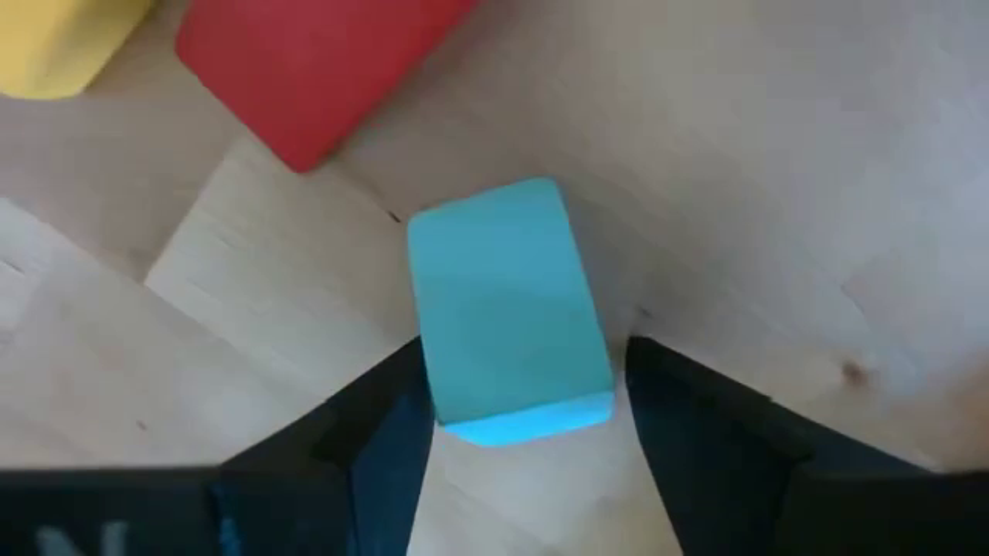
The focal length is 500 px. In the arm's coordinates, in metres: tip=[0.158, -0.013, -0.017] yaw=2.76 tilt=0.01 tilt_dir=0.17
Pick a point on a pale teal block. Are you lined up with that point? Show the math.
Pale teal block: pixel (506, 315)
Spot straight below the gripper: (541, 359)
Offset right in the image ≈ -0.008 m
Offset up in the image ≈ 0.019 m
Image right, in the arm's axes = (cos(yaw), sin(yaw)) = (cos(2.76), sin(2.76)) = (-0.928, 0.372)
Image up, in the arm's axes = (-sin(yaw), cos(yaw)) = (-0.372, -0.928)
Move = offset right × image right + offset up × image up = -0.008 × (-0.928, 0.372) + 0.019 × (-0.372, -0.928) = (0.000, -0.021) m
New position = tip + move = (0.158, -0.013) + (0.000, -0.021) = (0.158, -0.034) m
Length of the move = √(0.000² + (-0.021)²) = 0.021 m
Lined up (within 0.02 m)? 0.021 ≥ 0.02, so no
